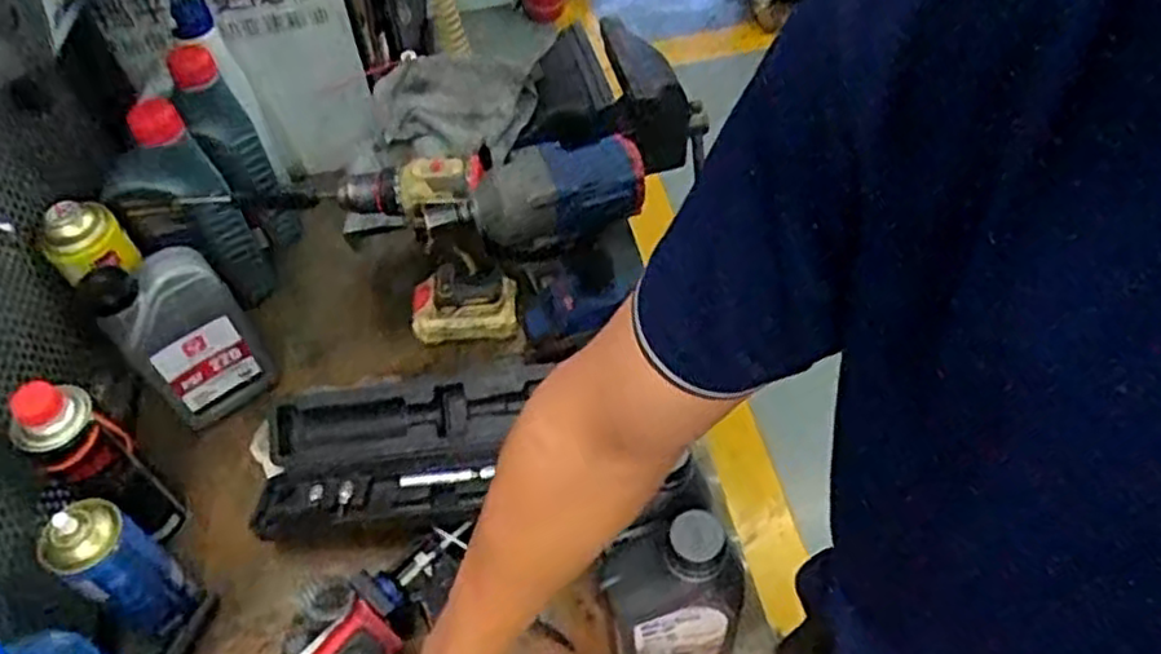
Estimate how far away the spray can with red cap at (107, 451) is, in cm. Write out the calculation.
Edges: (35, 379), (160, 542)
True span ≈ 18.3 cm
Apparent span = √((160 - 35)² + (542 - 379)²) = 205 px
Focal length ≈ 840 px
Depth = focal length · true span / apparent span = 840 · 18.3 / 205 = 75.0 cm
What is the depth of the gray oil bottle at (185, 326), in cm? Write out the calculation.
Edges: (134, 271), (244, 405)
True span ≈ 17.3 cm
Apparent span = √((244 - 134)² + (405 - 271)²) = 173 px
Depth = focal length · true span / apparent span = 840 · 17.3 / 173 = 84.0 cm
